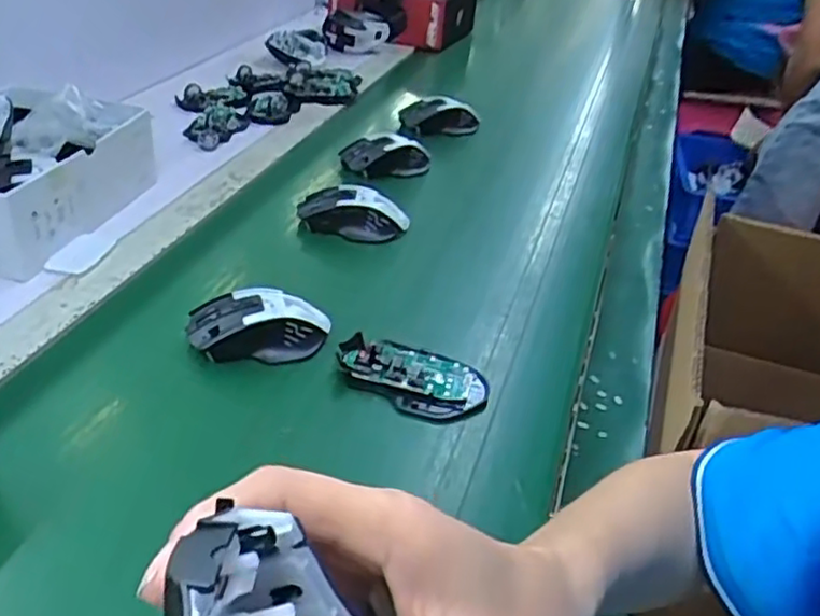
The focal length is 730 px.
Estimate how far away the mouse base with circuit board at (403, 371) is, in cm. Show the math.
Endpoints: (336, 360), (487, 403)
Actual span ~ 11.8 cm
Span in the image = sqrt((487 - 336)**2 + (403 - 360)**2) = 157 px
Depth = focal length * actual span / span in the image = 730 * 11.8 / 157 = 54.9 cm
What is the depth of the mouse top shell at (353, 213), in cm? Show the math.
Endpoints: (299, 202), (409, 228)
Actual span ~ 11.4 cm
Span in the image = sqrt((409 - 299)**2 + (228 - 202)**2) = 113 px
Depth = focal length * actual span / span in the image = 730 * 11.4 / 113 = 73.6 cm
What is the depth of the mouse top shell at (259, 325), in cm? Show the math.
Endpoints: (187, 323), (331, 331)
Actual span ~ 11.4 cm
Span in the image = sqrt((331 - 187)**2 + (331 - 323)**2) = 144 px
Depth = focal length * actual span / span in the image = 730 * 11.4 / 144 = 57.8 cm
